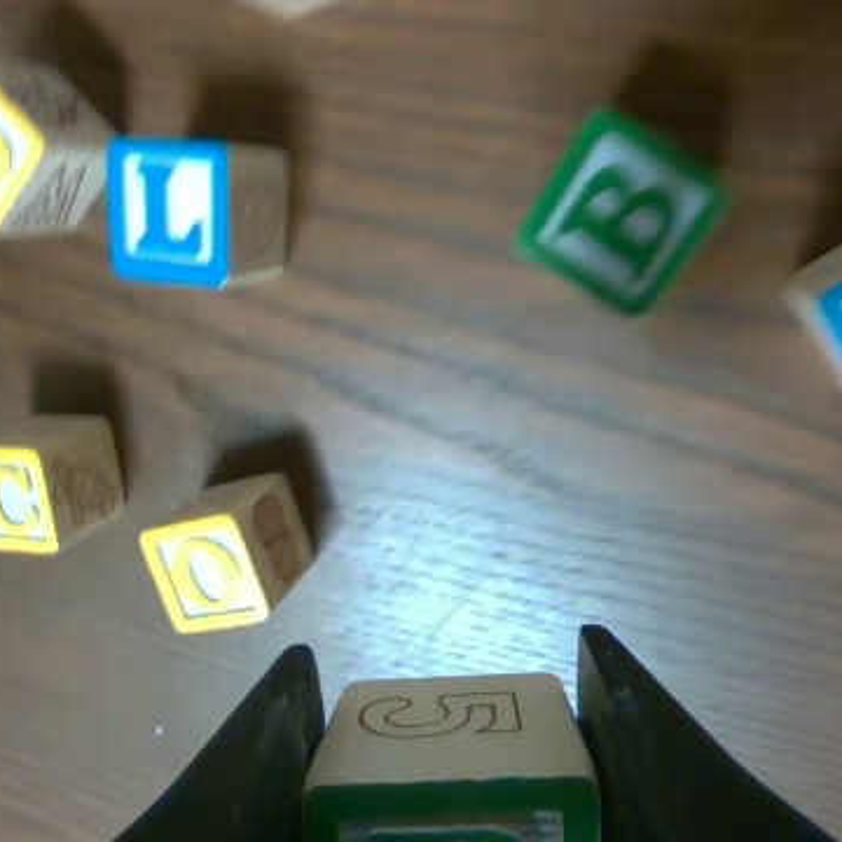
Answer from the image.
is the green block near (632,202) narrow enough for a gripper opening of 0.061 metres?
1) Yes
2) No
1
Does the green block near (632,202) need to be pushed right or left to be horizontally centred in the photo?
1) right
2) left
2
